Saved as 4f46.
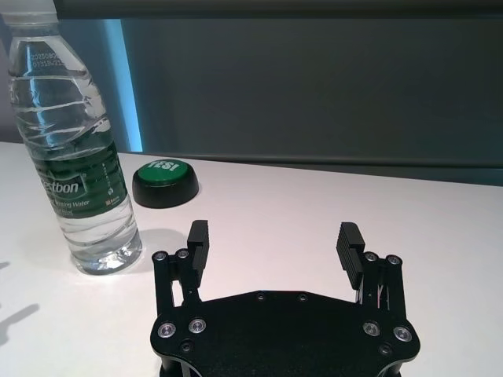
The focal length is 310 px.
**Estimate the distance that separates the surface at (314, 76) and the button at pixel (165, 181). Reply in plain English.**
Looks like 496 millimetres.

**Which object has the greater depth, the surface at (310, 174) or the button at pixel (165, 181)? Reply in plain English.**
Looks like the surface at (310, 174).

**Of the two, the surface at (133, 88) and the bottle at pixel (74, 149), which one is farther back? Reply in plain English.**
That's the surface at (133, 88).

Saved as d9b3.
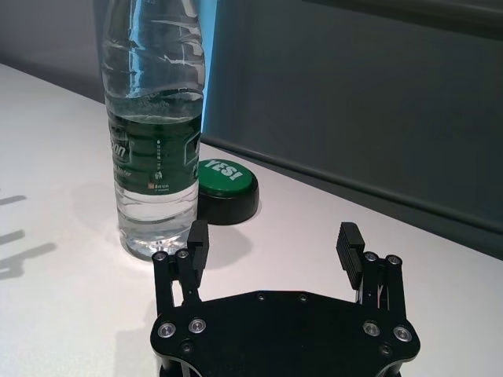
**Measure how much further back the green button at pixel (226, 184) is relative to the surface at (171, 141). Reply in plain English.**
104 millimetres, approximately.

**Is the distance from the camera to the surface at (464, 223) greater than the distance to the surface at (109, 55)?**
yes

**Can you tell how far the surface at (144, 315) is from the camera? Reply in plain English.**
213 millimetres or so.

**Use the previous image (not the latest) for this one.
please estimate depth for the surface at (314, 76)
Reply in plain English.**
The camera is 722 millimetres from the surface at (314, 76).

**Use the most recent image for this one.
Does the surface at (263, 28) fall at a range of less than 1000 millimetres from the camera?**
yes

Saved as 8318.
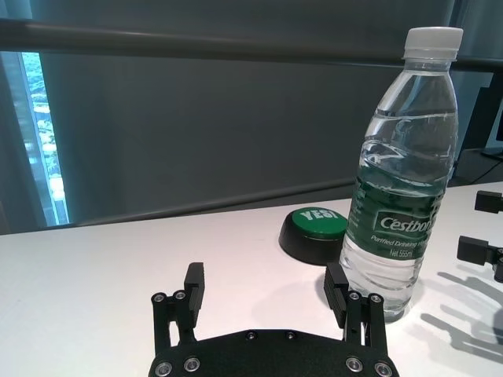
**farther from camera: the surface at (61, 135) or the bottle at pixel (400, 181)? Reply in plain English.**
That would be the surface at (61, 135).

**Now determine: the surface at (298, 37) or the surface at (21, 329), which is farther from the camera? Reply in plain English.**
My answer is the surface at (298, 37).

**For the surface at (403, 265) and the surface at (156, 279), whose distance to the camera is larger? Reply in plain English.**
The surface at (156, 279) is more distant.

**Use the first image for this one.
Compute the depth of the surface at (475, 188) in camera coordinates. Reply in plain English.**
The camera is 421 millimetres from the surface at (475, 188).

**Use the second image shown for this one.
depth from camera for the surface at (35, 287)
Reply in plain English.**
Roughly 218 millimetres.

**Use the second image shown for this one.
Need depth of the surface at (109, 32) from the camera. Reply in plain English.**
I'd estimate 166 millimetres.

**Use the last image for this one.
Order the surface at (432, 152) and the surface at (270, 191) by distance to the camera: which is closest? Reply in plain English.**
The surface at (432, 152) is in front.

